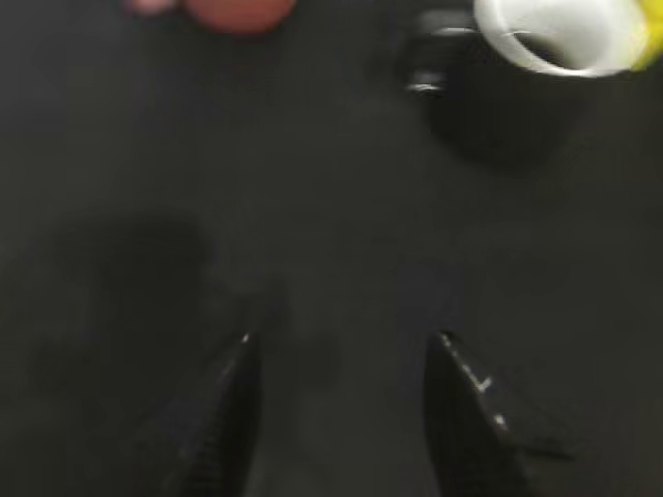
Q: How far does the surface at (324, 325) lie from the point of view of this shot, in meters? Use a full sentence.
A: The camera is separated from the surface at (324, 325) by 0.279 m.
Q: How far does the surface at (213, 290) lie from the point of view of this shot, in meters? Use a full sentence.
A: The camera is separated from the surface at (213, 290) by 0.280 m.
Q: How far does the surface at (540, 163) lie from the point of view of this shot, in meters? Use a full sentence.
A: The camera is separated from the surface at (540, 163) by 0.334 m.
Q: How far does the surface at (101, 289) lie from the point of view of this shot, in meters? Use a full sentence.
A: The camera is separated from the surface at (101, 289) by 0.275 m.
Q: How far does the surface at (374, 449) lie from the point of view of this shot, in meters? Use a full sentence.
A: The camera is separated from the surface at (374, 449) by 0.258 m.
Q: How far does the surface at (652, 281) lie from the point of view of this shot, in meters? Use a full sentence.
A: The camera is separated from the surface at (652, 281) by 0.309 m.
